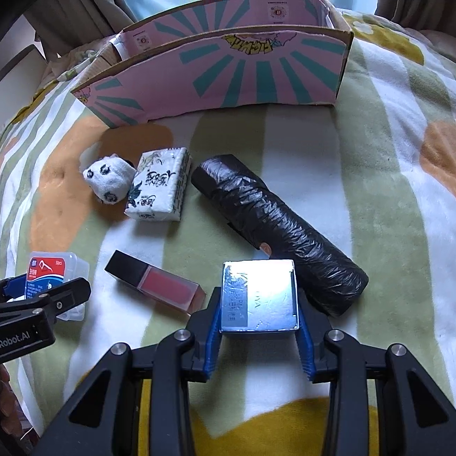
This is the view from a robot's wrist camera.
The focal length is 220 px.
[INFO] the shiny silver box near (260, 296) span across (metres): 0.037
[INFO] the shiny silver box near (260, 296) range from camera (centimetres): 10.0
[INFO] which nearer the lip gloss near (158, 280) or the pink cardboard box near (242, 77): lip gloss
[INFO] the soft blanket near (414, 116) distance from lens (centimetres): 17.9
